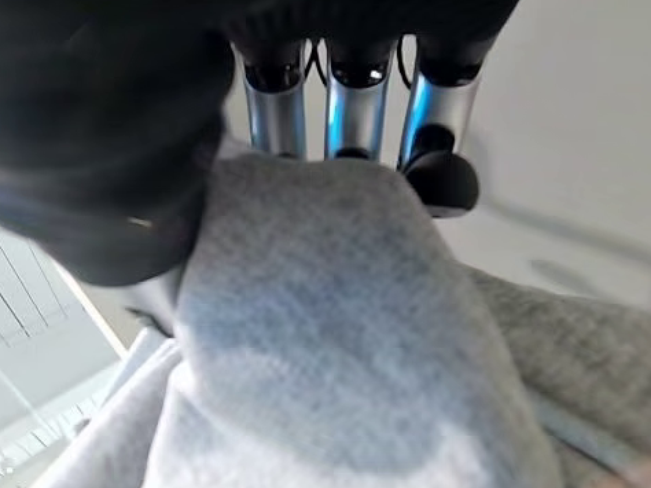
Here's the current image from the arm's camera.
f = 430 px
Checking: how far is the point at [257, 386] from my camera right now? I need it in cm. About 7.5 centimetres.
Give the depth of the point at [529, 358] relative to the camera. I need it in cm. The camera is 8.4 centimetres from the point at [529, 358].
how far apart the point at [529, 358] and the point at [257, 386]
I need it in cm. About 5.2 centimetres.
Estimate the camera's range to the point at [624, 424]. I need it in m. The camera is 0.074 metres from the point at [624, 424].
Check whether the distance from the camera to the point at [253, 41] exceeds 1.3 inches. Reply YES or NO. YES
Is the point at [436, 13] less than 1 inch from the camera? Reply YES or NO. NO
